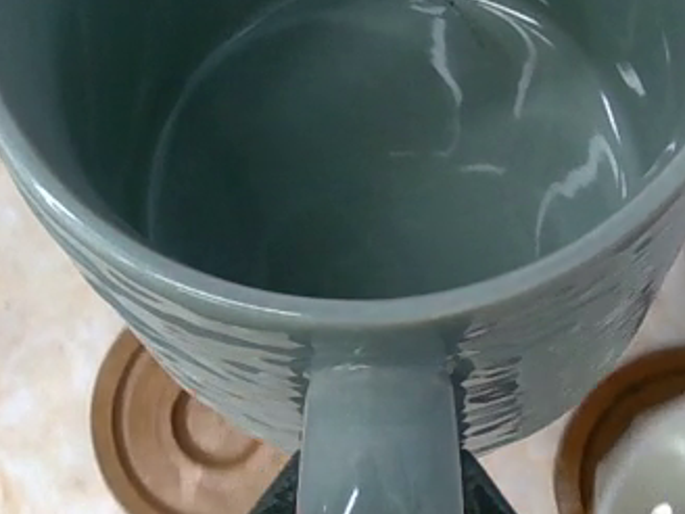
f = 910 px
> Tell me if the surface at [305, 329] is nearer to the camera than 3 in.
No.
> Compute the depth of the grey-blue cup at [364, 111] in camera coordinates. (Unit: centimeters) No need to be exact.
Approx. 17 cm.
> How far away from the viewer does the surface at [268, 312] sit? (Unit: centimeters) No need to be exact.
Approx. 10 cm.
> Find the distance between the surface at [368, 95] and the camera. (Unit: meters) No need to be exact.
Approx. 0.17 m.
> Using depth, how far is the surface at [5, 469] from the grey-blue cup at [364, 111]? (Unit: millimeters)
Approx. 294 mm.
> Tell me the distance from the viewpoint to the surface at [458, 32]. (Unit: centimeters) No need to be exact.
Approx. 17 cm.
